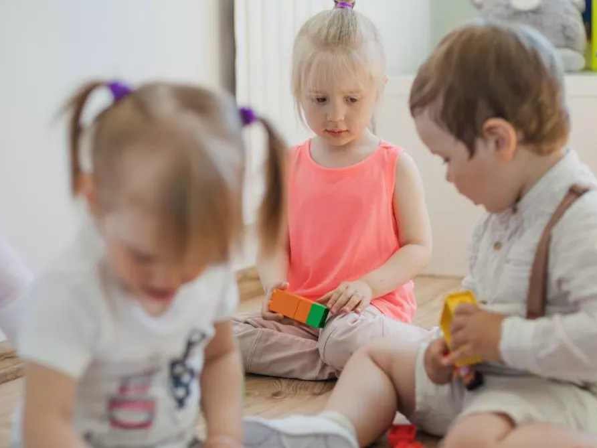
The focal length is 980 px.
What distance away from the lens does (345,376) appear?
1242 millimetres

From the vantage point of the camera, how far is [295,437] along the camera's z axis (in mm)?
1063

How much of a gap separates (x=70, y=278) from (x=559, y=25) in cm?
175

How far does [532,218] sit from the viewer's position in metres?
1.06

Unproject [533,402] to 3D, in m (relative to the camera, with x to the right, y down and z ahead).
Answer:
(0.25, 0.19, 1.04)

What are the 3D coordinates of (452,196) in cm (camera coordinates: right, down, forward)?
(35, -6, 222)

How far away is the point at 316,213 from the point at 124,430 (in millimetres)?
751

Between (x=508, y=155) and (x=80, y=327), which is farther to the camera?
(x=508, y=155)

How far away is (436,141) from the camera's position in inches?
41.5

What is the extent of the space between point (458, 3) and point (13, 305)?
1792 mm

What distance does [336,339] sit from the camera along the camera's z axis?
1.44 m

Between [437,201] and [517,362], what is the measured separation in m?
1.25

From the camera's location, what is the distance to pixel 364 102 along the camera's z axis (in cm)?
152

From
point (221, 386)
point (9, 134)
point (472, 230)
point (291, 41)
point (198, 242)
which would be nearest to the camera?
point (198, 242)

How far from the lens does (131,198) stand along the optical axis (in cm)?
78

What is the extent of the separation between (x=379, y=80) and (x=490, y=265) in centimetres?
52

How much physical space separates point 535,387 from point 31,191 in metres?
0.87

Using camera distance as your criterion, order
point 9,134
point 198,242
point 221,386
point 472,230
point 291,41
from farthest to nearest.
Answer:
point 291,41, point 9,134, point 472,230, point 221,386, point 198,242

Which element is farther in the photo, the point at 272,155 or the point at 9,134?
the point at 9,134

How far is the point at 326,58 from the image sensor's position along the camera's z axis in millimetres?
1493

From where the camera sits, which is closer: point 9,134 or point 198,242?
point 198,242

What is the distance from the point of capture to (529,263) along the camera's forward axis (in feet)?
3.45

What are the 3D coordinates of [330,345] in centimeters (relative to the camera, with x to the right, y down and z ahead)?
(5, 18, 145)
